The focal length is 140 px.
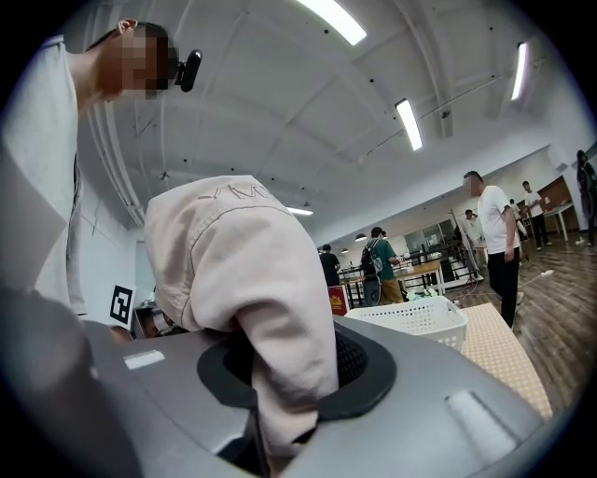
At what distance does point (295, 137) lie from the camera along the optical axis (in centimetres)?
247.0

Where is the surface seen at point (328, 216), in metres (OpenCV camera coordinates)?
(1.066, -0.890, 5.029)

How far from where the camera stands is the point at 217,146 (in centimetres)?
220.1

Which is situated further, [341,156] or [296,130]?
[341,156]

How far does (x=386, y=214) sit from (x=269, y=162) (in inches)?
129.40

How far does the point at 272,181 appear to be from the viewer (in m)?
3.600

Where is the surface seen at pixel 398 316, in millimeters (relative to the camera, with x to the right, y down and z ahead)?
(378, 288, 434)

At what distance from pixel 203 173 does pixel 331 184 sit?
11.653 ft

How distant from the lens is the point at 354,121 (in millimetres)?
2213

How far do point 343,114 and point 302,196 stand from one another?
101.76 inches

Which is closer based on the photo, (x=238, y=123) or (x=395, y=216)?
(x=238, y=123)

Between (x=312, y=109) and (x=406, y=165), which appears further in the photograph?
(x=406, y=165)

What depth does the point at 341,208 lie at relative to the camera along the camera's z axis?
4571 millimetres

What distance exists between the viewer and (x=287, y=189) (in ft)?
12.948

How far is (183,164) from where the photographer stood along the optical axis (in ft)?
7.394

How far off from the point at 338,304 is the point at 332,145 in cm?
323.8

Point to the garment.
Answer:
[253, 281]

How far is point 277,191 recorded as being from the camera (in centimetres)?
377.8
